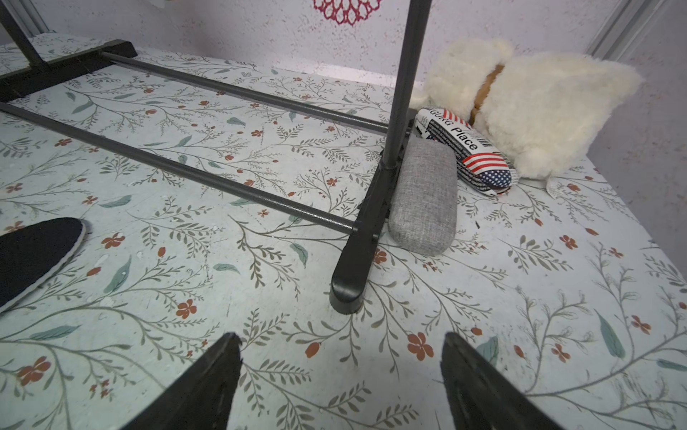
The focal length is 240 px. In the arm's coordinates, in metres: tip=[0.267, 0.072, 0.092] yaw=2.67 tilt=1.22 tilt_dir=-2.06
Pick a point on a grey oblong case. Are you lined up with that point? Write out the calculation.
Grey oblong case: at (423, 197)
Spot straight below the gripper: (335, 391)
Error right in the picture ≈ 0.080 m
Error up in the picture ≈ 0.141 m
Picture right, in the arm's axes = (cos(yaw), sin(yaw)) = (cos(2.67), sin(2.67)) = (-0.891, 0.454)
Picture up, in the arm's axes = (-sin(yaw), cos(yaw)) = (-0.454, -0.891)
Move = error right × picture right + error up × picture up = 0.080 × (-0.891, 0.454) + 0.141 × (-0.454, -0.891) = (-0.135, -0.089) m
Target = tip + move = (0.267, 0.072) + (-0.135, -0.089) = (0.132, -0.017) m
Distance to move = √((-0.135)² + (-0.089)²) = 0.162 m
Lined up (within 0.02 m)? 0.162 ≥ 0.02, so no
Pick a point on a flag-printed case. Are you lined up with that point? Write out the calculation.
Flag-printed case: at (468, 152)
Spot straight below the gripper: (335, 391)
Error right in the picture ≈ 0.155 m
Error up in the picture ≈ 0.223 m
Picture right, in the arm's axes = (cos(yaw), sin(yaw)) = (cos(2.67), sin(2.67)) = (-0.891, 0.454)
Picture up, in the arm's axes = (-sin(yaw), cos(yaw)) = (-0.454, -0.891)
Move = error right × picture right + error up × picture up = 0.155 × (-0.891, 0.454) + 0.223 × (-0.454, -0.891) = (-0.239, -0.128) m
Target = tip + move = (0.267, 0.072) + (-0.239, -0.128) = (0.028, -0.056) m
Distance to move = √((-0.239)² + (-0.128)²) = 0.271 m
Lined up (within 0.02 m)? 0.271 ≥ 0.02, so no
